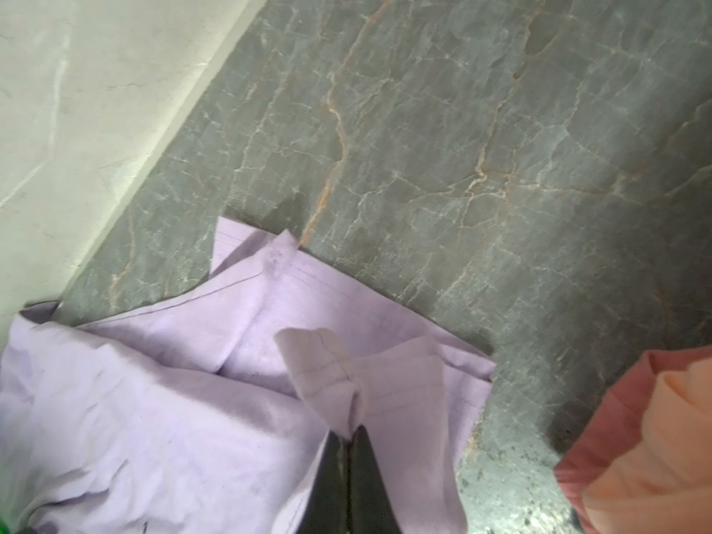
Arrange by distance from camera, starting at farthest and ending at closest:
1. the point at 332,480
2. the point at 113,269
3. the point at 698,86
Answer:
the point at 113,269 → the point at 698,86 → the point at 332,480

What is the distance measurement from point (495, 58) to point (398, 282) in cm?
14.1

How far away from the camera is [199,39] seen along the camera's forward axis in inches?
10.52

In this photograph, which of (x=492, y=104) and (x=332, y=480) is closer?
(x=332, y=480)

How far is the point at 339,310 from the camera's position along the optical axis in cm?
21.6

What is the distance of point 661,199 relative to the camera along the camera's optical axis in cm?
15.3

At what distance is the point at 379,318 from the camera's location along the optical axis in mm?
204

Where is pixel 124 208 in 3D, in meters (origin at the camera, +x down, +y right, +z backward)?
(-0.057, -0.242, -0.308)

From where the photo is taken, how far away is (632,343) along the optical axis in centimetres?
15.7

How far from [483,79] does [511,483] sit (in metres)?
0.227

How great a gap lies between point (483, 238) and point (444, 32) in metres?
0.127

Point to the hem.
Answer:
[326,370]

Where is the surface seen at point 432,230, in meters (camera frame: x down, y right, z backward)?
(-0.022, 0.049, -0.194)

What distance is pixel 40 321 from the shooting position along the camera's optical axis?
37.7cm

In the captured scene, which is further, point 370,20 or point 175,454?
point 175,454

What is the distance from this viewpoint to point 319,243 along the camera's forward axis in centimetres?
22.5

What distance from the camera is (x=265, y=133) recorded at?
0.243 metres

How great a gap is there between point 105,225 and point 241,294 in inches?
7.99
